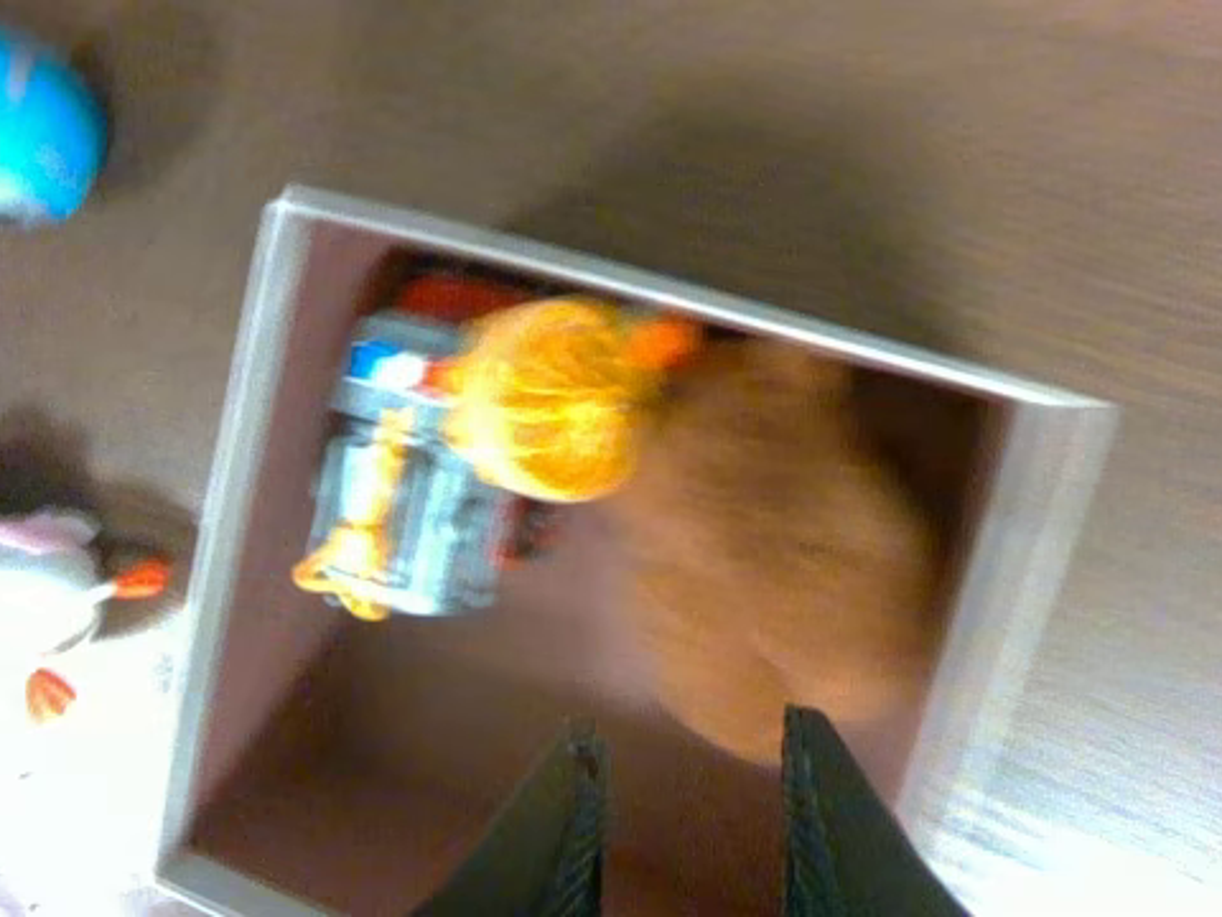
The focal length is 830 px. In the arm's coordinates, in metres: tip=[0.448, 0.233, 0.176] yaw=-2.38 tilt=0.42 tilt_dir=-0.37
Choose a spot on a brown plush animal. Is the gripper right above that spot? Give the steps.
Brown plush animal: pixel (782, 546)
Going straight down, the gripper lands at: (751, 581)
Error right in the image ≈ 0.008 m
Error up in the image ≈ 0.009 m
Image right, in the arm's axes = (cos(yaw), sin(yaw)) = (cos(-2.38), sin(-2.38)) = (-0.724, -0.690)
Image up, in the arm's axes = (-sin(yaw), cos(yaw)) = (0.690, -0.724)
Move = error right × image right + error up × image up = 0.008 × (-0.724, -0.690) + 0.009 × (0.690, -0.724) = (0.000, -0.012) m
Target = tip + move = (0.448, 0.233) + (0.000, -0.012) = (0.448, 0.221) m
Length of the move = √(0.000² + (-0.012)²) = 0.012 m
Lined up (within 0.02 m)? 0.012 < 0.02, so yes
